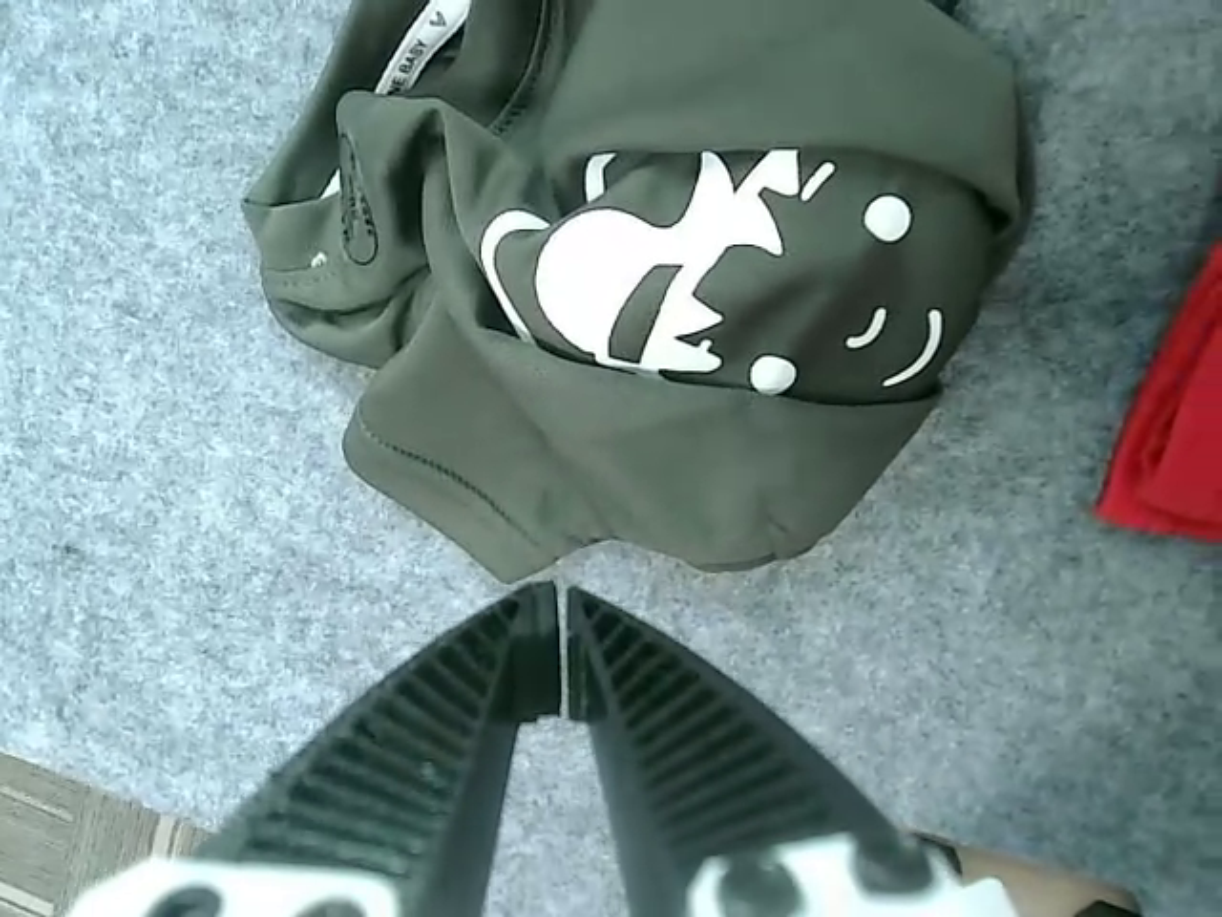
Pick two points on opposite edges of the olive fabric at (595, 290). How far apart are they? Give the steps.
Real span ≈ 18.5 cm
Edges: (266, 290), (980, 290)
Apparent span = 980 − 266 = 714 px
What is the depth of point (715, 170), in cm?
19.7
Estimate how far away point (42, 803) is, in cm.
107.1
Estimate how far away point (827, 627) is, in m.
0.245
